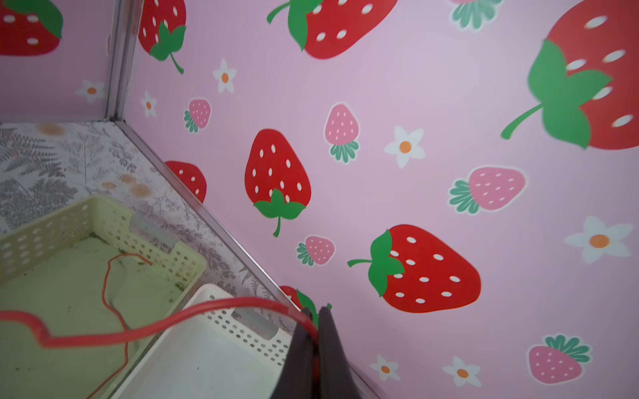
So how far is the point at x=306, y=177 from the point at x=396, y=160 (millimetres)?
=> About 176 mm
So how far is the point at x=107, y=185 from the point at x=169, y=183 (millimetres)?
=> About 124 mm
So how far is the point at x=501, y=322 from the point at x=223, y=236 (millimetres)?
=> About 587 mm
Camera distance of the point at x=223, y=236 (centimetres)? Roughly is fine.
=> About 57 cm
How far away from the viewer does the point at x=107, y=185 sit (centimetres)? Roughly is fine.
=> About 47 cm
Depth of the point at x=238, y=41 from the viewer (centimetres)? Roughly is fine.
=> About 44 cm
